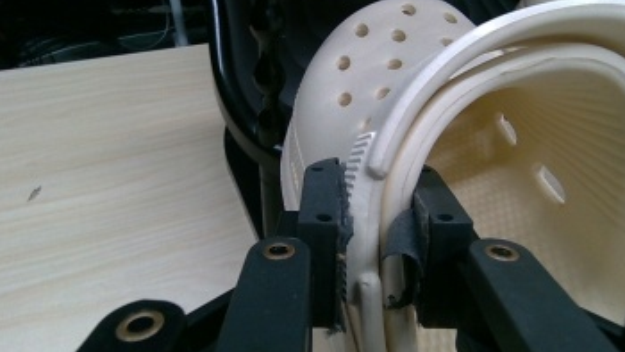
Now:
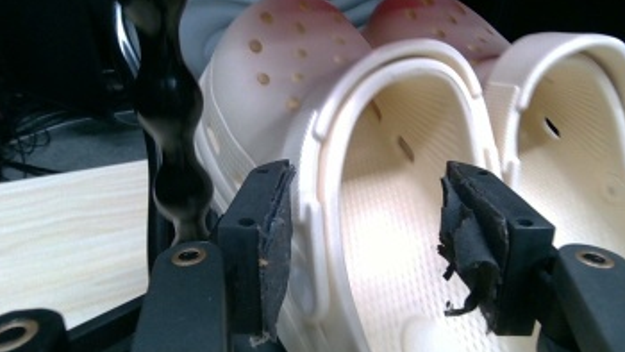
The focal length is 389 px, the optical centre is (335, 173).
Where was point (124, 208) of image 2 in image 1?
[159, 86]
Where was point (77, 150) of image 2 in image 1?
hidden
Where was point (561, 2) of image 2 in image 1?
out of view
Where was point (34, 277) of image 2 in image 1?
[94, 134]
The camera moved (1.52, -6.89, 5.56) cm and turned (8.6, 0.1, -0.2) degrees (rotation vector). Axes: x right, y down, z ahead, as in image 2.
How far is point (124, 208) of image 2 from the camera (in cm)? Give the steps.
In image 1: (159, 86)
Lens distortion: small
With the camera's turn undone = (159, 86) rotated by (-8.6, -0.1, 0.2) degrees = (162, 145)
Shift in y = 145 − 208 = -63 px
Pixels from centre = 145 − 173 = -28 px
Depth = (focal length × move down − pixels from centre × move ahead) / shift = (389 × (-6.89) − (-28) × 5.56) / (-63) = (-2680.21 − (-155.68)) / (-63) = -2524.53 / (-63) = 40.1 cm
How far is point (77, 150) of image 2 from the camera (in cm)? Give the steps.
In image 1: hidden, so can't triangulate
Estimated depth ≈ 148.3 cm
